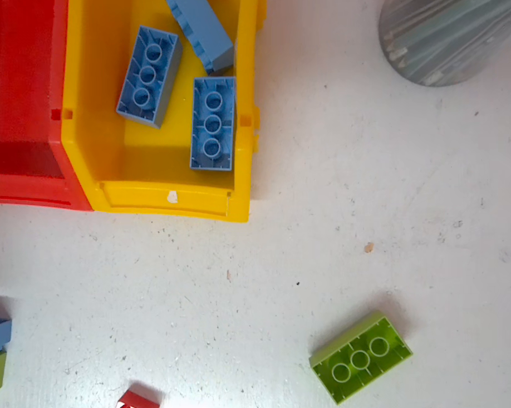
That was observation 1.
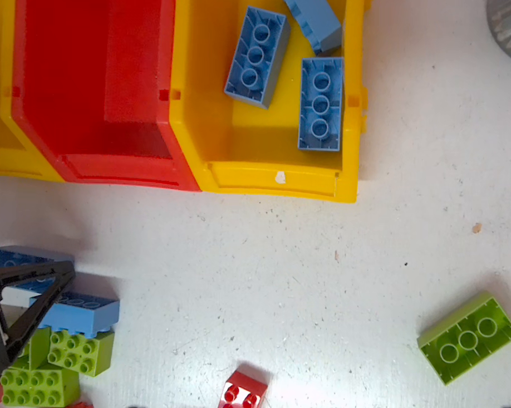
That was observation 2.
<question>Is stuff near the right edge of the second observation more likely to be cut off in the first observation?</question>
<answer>no</answer>
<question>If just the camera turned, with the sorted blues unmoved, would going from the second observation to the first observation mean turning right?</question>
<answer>yes</answer>
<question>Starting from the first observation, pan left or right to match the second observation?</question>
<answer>left</answer>
